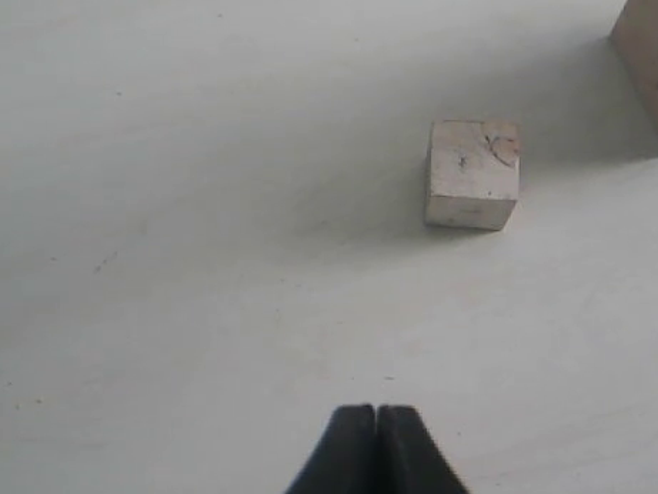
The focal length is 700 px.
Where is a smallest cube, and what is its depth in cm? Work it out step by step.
Location: (473, 156)
Endpoints: (472, 122), (472, 227)
Apparent size = 227 - 122 = 105 px
Physical size ≈ 5.0 cm
Distance from the camera = focal length × physical size / apparent size = 700 × 5.0 / 105 = 33.3 cm
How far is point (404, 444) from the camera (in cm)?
10.0
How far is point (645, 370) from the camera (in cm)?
33.1
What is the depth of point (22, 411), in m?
0.33
